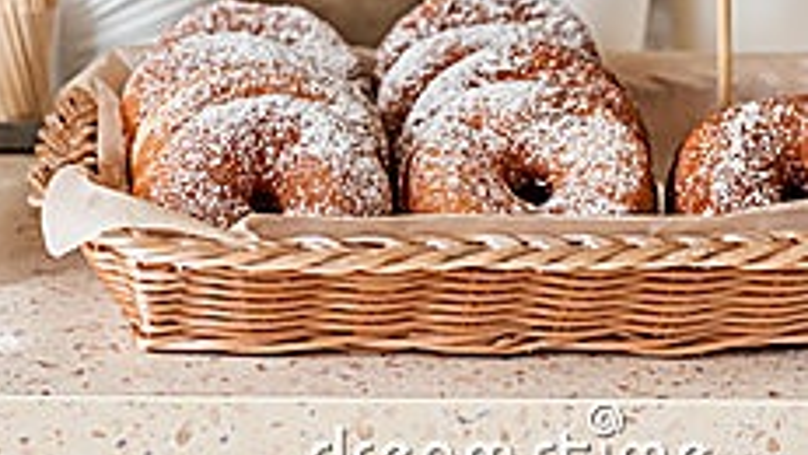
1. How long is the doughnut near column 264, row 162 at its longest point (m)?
0.09 m end to end.
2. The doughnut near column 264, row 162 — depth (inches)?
58 in from the camera.
